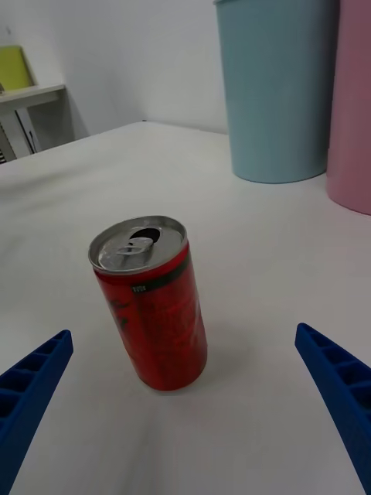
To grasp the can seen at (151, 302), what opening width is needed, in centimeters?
Somewhere near 4.8 cm.
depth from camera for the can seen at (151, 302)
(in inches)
About 5.8 in.
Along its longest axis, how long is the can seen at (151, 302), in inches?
Roughly 4.4 in.
